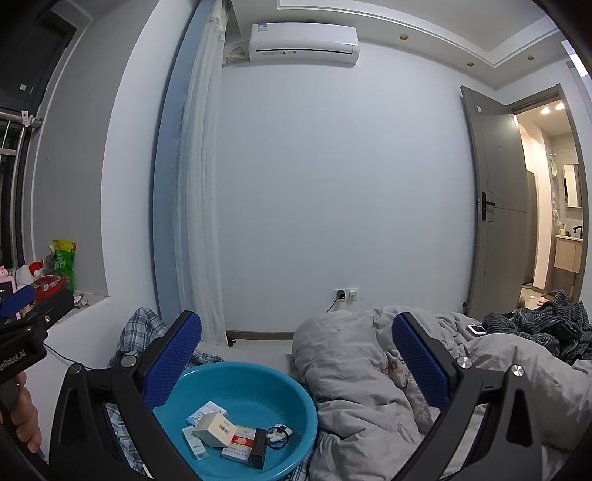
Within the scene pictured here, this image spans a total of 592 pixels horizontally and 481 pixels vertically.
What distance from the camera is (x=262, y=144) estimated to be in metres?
1.41

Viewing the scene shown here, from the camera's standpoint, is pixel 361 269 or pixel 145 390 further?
pixel 361 269

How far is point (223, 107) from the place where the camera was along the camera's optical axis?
1.36m

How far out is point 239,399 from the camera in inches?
18.43

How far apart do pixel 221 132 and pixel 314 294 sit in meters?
1.32

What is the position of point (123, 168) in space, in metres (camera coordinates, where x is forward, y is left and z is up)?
(0.661, 0.666, 0.304)

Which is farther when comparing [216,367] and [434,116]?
[434,116]

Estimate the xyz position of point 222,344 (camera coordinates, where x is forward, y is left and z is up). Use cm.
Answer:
(116.8, 41.4, -55.5)

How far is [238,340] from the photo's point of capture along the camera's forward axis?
1.54 m

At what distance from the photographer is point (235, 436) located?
333 millimetres

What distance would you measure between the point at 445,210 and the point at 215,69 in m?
1.87

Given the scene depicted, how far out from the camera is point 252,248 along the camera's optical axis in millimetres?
1500

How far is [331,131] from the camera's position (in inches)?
55.13

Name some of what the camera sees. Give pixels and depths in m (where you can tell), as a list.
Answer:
- black block [259,448]
- grey quilt [355,377]: 0.420 m
- coiled cable [279,430]

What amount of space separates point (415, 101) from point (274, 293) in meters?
1.86

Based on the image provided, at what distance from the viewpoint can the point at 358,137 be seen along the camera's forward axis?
140.5 cm

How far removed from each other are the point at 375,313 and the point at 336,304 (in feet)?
3.00

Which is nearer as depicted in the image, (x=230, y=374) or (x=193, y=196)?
(x=230, y=374)
